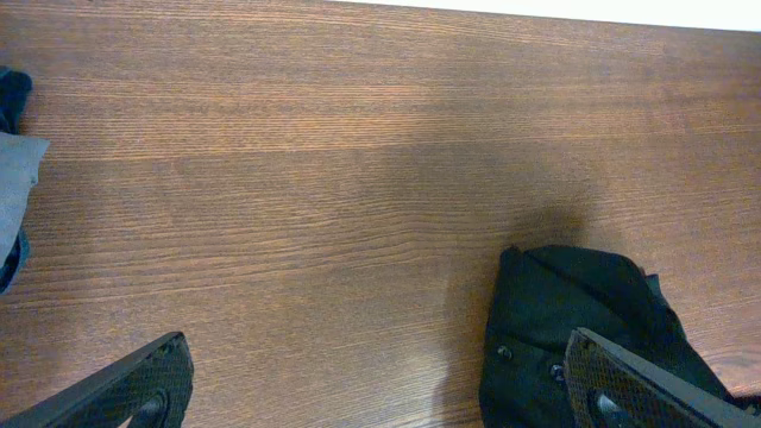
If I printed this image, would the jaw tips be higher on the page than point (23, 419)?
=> yes
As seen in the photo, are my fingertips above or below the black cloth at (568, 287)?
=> below
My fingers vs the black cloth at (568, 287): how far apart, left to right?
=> right by 150 mm
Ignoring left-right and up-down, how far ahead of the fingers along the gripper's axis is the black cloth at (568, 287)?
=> 180 mm
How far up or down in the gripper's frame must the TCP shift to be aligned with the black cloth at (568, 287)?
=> down by 115 mm
